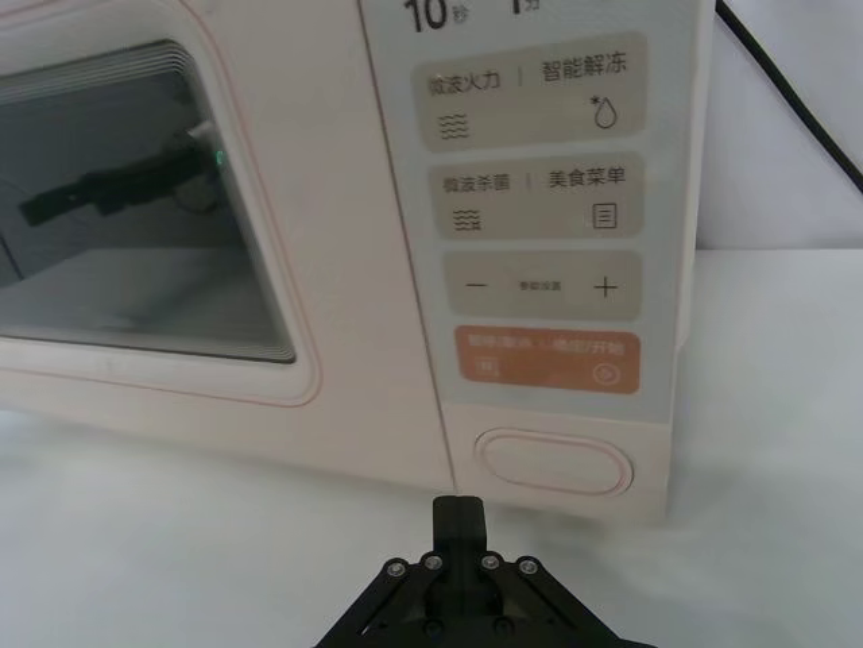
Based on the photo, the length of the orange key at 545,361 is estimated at 59 mm.
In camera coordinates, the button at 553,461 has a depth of 193 mm.
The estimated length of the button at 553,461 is 56 mm.
